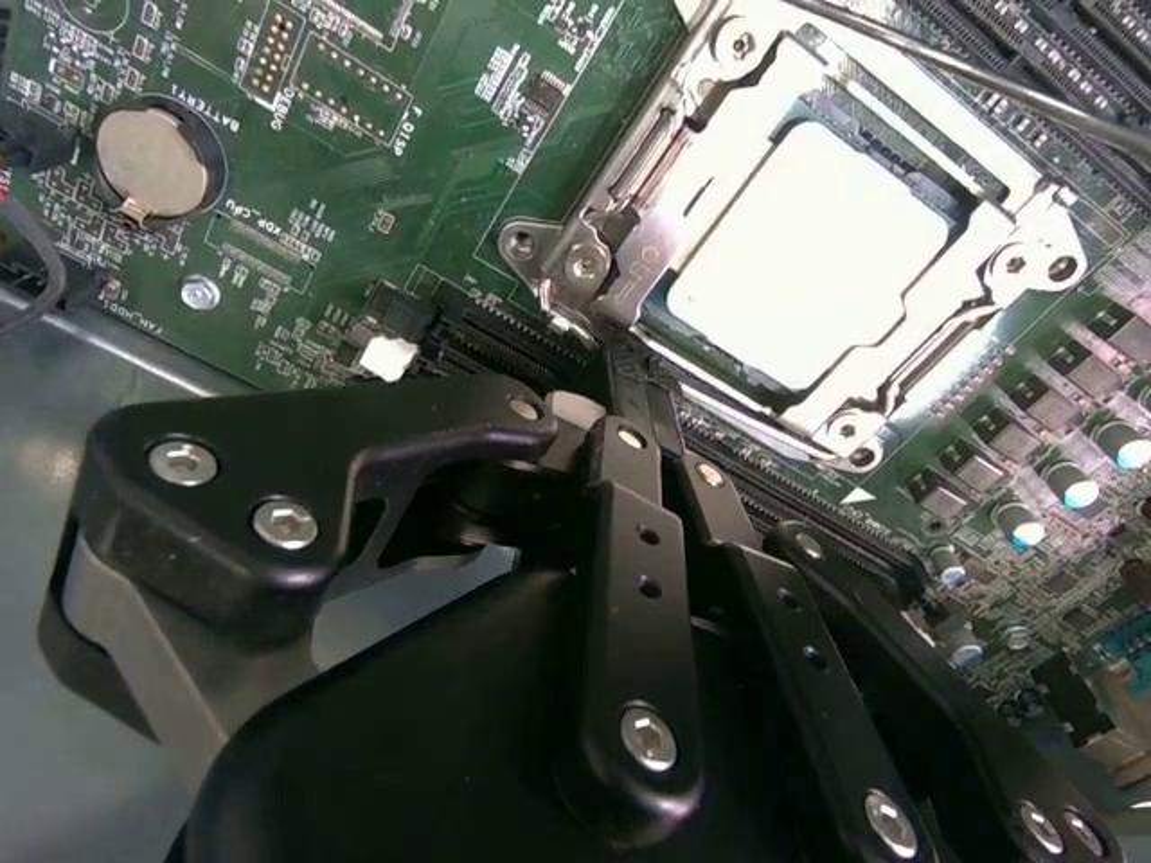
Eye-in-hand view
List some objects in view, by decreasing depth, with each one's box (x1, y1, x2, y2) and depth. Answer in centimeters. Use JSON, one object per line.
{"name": "silver screw", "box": [1004, 626, 1032, 653], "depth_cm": 19.9}
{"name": "cylindrical capacitor", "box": [930, 545, 968, 590], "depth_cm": 18.0}
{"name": "cylindrical capacitor", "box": [993, 502, 1045, 550], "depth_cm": 16.9}
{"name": "cylindrical capacitor", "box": [1043, 462, 1101, 511], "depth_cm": 16.3}
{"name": "cylindrical capacitor", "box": [1092, 421, 1151, 471], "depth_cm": 15.6}
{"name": "silver screw", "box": [180, 275, 221, 311], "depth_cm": 14.9}
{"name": "silver screw", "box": [505, 230, 536, 261], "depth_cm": 14.5}
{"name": "green motherboard", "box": [5, 0, 1151, 696], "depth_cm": 13.4}
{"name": "black memory slot", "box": [914, 0, 1151, 214], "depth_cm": 11.9}
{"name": "silver screw", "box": [1065, 809, 1106, 858], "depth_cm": 7.9}
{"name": "silver screw", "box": [1018, 800, 1065, 854], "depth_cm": 7.6}
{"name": "silver screw", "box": [147, 440, 219, 487], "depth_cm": 7.1}
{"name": "silver screw", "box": [252, 500, 318, 550], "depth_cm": 7.0}
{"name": "silver screw", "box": [865, 789, 919, 859], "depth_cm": 6.5}
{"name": "silver screw", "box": [620, 707, 678, 773], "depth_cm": 6.3}

